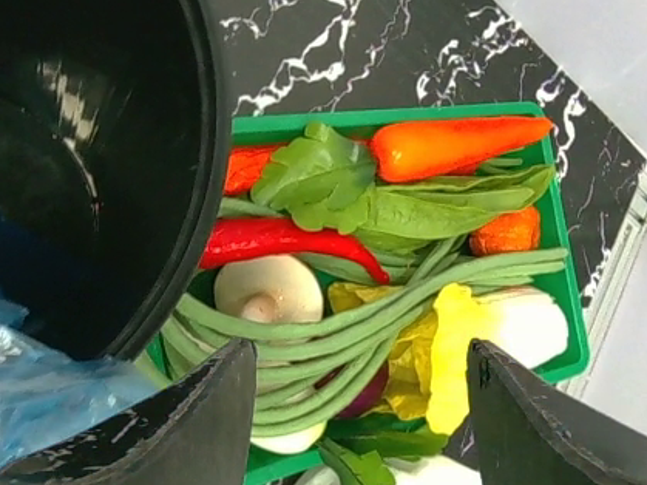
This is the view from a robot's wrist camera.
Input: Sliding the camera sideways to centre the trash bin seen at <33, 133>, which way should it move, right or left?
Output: left
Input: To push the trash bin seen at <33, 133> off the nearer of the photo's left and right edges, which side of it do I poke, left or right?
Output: right
